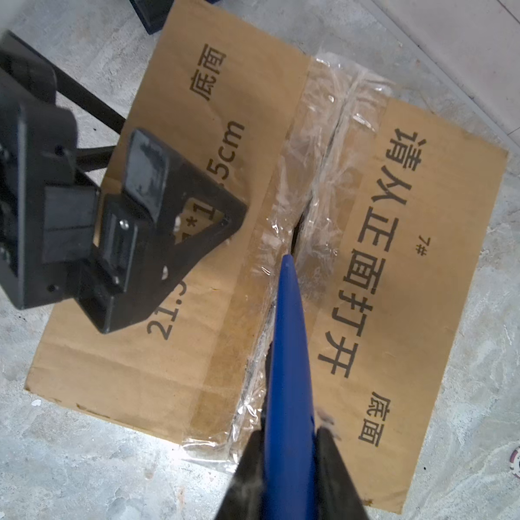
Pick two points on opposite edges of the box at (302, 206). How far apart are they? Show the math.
Actual size ≈ 22.2 cm
Edges: (209, 457), (355, 64)
Size in the image = sqrt((355 - 209)^2 + (457 - 64)^2) = 419 px
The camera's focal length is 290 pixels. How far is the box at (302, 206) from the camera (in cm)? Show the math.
Depth = focal length * actual size / size in the image = 290 * 22.2 / 419 = 15.4 cm
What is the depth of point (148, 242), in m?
0.100
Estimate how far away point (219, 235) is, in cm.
15.0
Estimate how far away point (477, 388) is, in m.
0.376
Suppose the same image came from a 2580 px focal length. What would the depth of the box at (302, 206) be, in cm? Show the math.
Depth = focal length * actual size / size in the image = 2580 * 22.2 / 419 = 136.7 cm
